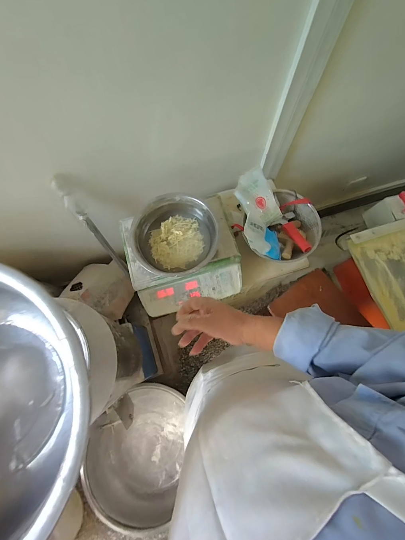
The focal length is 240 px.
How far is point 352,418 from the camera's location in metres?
0.212

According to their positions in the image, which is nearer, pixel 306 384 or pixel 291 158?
pixel 306 384

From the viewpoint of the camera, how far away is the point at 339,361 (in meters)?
0.308

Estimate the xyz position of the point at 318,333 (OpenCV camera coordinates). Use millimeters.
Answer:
(159, 86, 325)

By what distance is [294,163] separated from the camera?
1569 millimetres

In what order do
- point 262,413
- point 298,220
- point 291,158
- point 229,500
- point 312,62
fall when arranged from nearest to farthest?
point 229,500 < point 262,413 < point 312,62 < point 298,220 < point 291,158

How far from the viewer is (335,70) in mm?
1210

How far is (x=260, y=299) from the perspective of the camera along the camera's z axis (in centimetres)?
136.0

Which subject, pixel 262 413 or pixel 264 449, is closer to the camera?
pixel 264 449

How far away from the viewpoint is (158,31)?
58.3cm

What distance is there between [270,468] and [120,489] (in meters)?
1.247

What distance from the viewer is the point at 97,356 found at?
0.606 meters

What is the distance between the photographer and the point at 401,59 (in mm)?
1065

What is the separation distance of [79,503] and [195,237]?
4.424 ft

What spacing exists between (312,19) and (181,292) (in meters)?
0.664

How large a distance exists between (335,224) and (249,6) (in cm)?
118.8

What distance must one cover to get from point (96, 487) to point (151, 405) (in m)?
0.366

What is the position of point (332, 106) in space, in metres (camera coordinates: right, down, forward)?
(0.695, -0.877, 1.272)

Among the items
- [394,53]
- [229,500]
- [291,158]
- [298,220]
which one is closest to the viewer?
[229,500]

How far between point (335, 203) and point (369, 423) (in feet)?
5.316

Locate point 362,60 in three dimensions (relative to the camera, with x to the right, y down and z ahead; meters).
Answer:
(0.764, -0.995, 1.130)

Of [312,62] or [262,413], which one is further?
[312,62]

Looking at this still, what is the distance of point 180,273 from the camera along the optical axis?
619 millimetres
